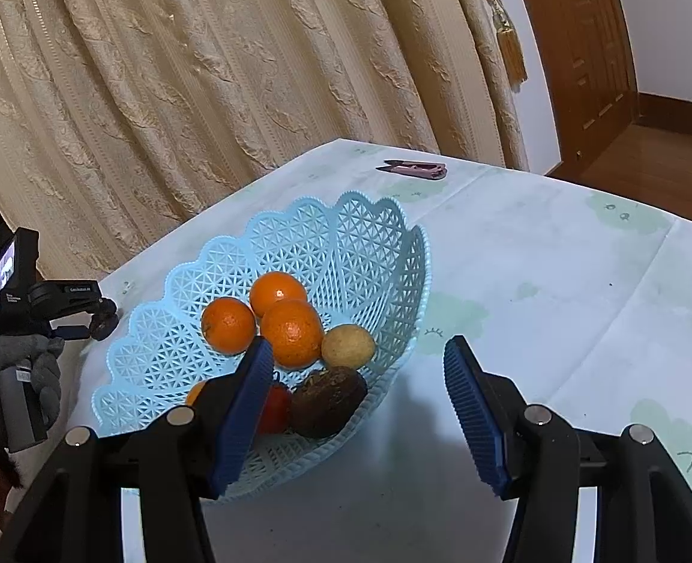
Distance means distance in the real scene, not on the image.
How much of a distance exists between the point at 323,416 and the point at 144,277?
0.398 m

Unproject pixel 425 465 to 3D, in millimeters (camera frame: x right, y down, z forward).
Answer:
(32, 78, 139)

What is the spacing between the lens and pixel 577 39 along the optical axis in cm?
108.8

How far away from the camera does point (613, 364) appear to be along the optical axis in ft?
0.420

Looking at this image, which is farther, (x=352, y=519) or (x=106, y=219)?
(x=106, y=219)

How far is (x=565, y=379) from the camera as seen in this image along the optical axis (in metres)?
0.136

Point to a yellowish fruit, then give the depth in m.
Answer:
(349, 345), 0.181 m

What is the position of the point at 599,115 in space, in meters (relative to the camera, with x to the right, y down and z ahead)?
(1.221, -0.770, 1.326)

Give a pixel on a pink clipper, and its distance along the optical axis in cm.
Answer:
(414, 169), 35.0 cm

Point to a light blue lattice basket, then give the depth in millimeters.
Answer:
(360, 243), 231 millimeters

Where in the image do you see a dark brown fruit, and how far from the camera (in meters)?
(328, 402), 0.150 meters

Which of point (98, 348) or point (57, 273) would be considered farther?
point (57, 273)

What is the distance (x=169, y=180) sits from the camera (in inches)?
23.29

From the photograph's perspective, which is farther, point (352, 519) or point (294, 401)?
point (294, 401)

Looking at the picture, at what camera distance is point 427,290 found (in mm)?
133

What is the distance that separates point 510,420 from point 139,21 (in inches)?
32.59

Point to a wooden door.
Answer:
(570, 8)

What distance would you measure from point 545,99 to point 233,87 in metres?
1.142

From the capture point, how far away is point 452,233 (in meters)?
0.253

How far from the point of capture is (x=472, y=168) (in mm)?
311

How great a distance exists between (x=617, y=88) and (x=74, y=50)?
2.224 m

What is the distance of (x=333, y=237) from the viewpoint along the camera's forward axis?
0.249 meters
